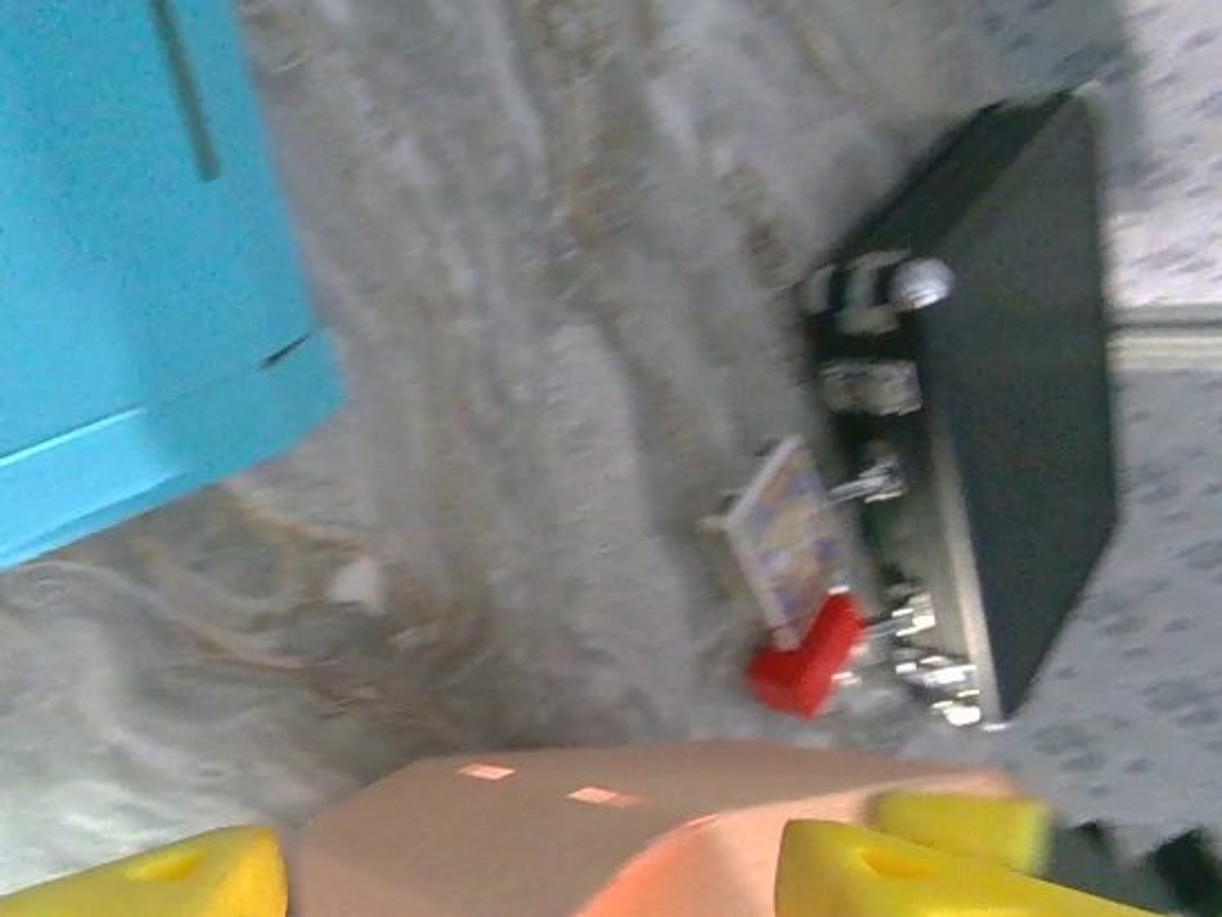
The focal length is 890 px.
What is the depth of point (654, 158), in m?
0.340
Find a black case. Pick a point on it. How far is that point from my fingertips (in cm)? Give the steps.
Where the fingertips would meet: pixel (526, 872), depth: about 9.3 cm
Black case: pixel (960, 309), depth: about 38.4 cm
Forward = object depth - fingertip depth = 38.4 - 9.3 = 29.1 cm
Right of the fingertips: about 19.4 cm
Down from the fingertips: about -13.7 cm
Distance = sqrt(forward^2 + right^2 + down^2) = sqrt(29.1^2 + 19.4^2 + (-13.7)^2) = 37.6 cm
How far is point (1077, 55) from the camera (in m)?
0.525
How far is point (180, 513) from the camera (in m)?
0.243
